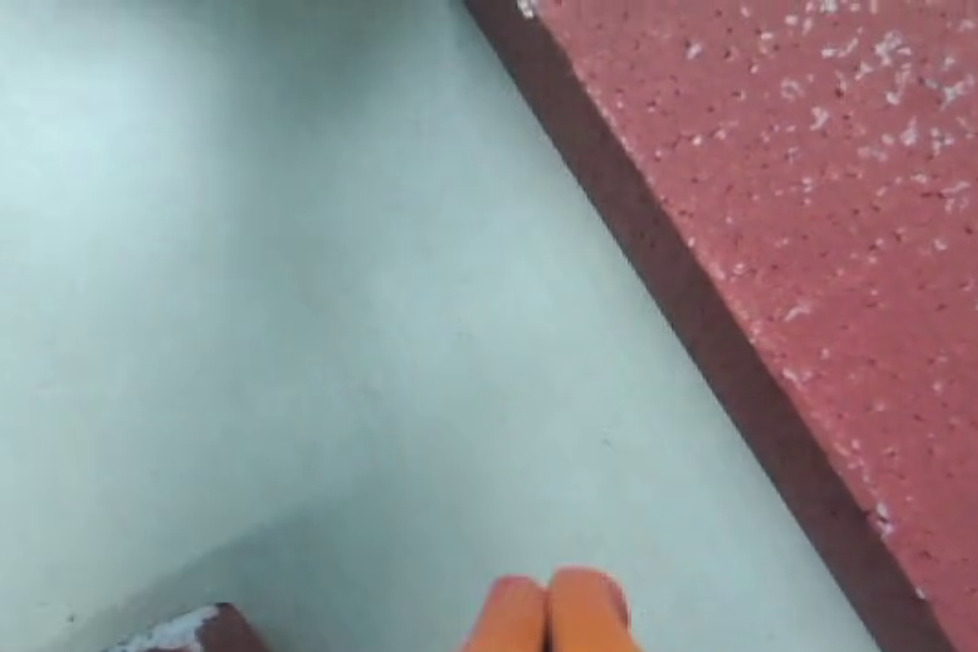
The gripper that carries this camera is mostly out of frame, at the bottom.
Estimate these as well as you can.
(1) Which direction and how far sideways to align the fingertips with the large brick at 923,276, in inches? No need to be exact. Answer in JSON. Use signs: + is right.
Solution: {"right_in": 3}
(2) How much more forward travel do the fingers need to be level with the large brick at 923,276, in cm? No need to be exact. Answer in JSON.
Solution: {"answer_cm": 7}
